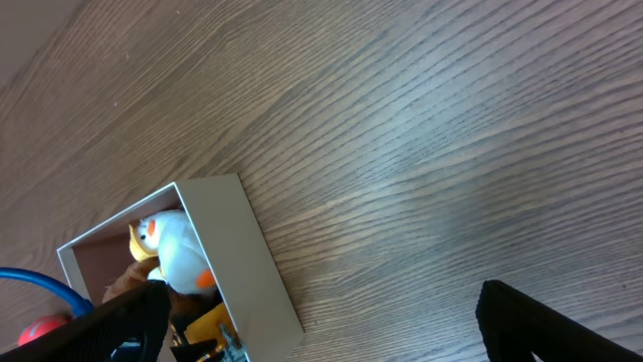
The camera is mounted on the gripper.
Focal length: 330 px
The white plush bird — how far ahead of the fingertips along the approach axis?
20.6 centimetres

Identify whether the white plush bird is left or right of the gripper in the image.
left

